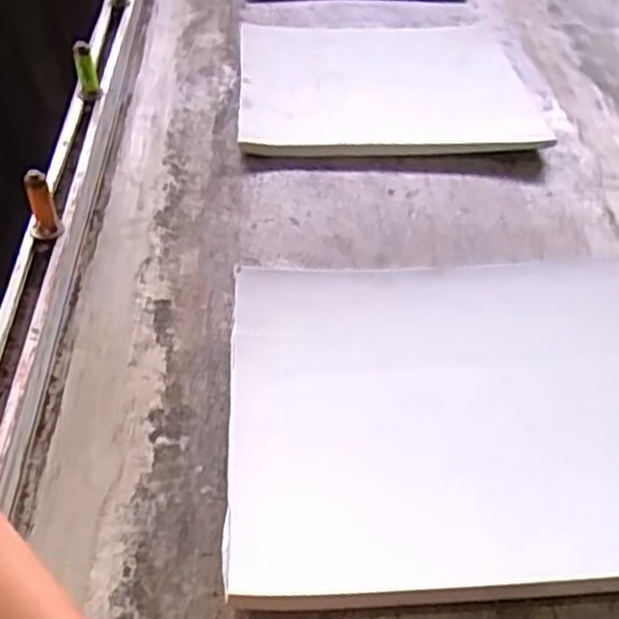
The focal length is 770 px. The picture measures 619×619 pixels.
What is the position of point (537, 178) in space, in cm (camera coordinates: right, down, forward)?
(19.4, -11.1, 65.2)

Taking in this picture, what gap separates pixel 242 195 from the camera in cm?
61.9

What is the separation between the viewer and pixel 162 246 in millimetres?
572

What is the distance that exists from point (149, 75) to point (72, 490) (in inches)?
19.06

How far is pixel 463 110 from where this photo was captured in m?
0.67

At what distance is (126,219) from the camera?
1.957 feet

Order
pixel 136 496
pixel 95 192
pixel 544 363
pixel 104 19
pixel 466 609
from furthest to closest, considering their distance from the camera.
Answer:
pixel 104 19, pixel 95 192, pixel 544 363, pixel 136 496, pixel 466 609

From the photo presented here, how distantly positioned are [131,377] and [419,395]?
0.572 ft

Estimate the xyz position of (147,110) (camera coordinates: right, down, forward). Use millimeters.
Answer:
(-150, -184, 722)

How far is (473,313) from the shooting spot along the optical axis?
48.4 centimetres

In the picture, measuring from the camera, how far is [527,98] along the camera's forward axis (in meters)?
0.74

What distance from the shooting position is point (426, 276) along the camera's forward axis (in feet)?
1.70

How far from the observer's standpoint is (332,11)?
896mm

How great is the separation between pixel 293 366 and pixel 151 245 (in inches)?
6.75

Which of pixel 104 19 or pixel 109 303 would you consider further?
pixel 104 19

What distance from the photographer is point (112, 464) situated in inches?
16.73

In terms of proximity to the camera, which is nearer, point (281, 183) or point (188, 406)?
point (188, 406)

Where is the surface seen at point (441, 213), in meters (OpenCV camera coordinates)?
(0.103, -0.075, 0.602)

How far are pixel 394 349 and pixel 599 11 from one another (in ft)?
2.27

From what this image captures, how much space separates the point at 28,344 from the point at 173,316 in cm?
10.0

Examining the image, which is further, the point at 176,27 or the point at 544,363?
the point at 176,27

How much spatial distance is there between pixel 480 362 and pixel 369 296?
87 mm

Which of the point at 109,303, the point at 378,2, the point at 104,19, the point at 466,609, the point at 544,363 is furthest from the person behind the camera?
the point at 378,2
